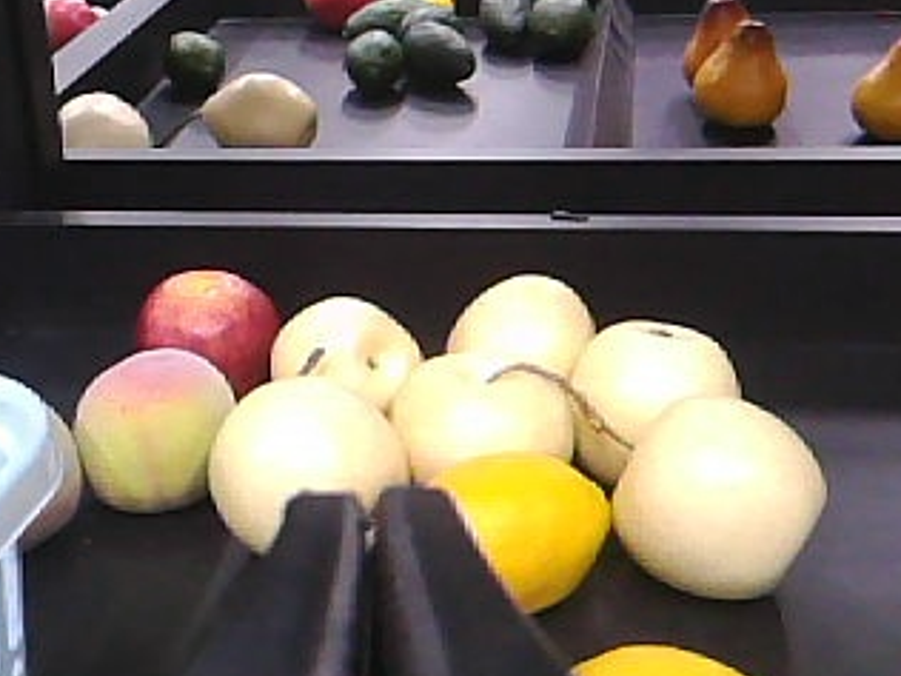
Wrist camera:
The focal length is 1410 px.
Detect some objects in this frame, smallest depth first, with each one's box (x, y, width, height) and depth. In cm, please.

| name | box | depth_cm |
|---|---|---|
| red apple | [137, 268, 145, 128] | 73.1 |
| brown pear | [693, 20, 97, 108] | 113.7 |
| green avocado | [345, 29, 60, 71] | 128.4 |
| green avocado | [402, 20, 74, 71] | 129.5 |
| green avocado | [163, 31, 62, 72] | 131.5 |

